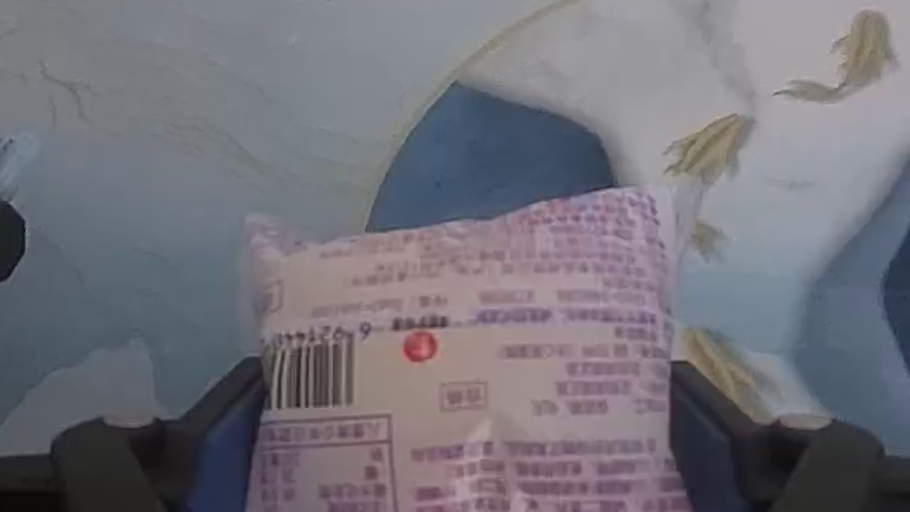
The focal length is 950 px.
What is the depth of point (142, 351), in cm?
24.5
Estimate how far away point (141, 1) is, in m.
0.327
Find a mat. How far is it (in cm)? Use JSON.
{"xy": [113, 79], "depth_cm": 30.6}
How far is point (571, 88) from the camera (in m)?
0.287
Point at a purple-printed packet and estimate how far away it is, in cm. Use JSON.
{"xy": [482, 397], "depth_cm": 11.8}
